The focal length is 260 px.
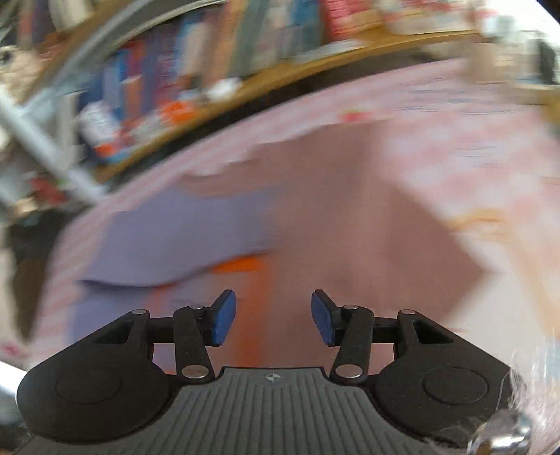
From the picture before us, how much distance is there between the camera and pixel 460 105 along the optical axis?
0.827ft

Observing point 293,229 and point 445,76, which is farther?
point 445,76

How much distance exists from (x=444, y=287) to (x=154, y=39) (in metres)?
0.56

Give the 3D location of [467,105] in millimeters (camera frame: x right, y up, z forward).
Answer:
(267, 173, 247)

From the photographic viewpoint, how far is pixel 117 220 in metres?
0.40

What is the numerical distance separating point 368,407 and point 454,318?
0.16 m

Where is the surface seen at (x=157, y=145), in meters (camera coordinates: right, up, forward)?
(-0.230, 0.177, 0.477)

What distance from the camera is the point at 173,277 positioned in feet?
0.93

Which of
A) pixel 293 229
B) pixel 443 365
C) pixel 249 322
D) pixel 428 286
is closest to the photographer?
pixel 443 365

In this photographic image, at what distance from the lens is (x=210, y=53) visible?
0.40m

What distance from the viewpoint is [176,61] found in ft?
1.29

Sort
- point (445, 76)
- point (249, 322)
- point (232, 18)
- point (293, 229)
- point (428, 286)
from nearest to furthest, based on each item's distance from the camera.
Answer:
point (428, 286), point (249, 322), point (293, 229), point (445, 76), point (232, 18)

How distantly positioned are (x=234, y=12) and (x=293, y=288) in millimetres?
462

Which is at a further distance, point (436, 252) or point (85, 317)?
point (85, 317)

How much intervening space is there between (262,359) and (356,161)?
21.4cm

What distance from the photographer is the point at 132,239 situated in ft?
1.15

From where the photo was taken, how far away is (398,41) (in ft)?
1.07

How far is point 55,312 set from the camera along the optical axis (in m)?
0.40

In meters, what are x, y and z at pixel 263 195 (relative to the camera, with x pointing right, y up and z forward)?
(-0.009, 0.042, 0.293)

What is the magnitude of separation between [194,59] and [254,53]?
0.12 m

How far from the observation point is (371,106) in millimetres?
316

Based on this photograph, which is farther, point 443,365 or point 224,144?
point 224,144

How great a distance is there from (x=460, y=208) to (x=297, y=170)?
0.18m
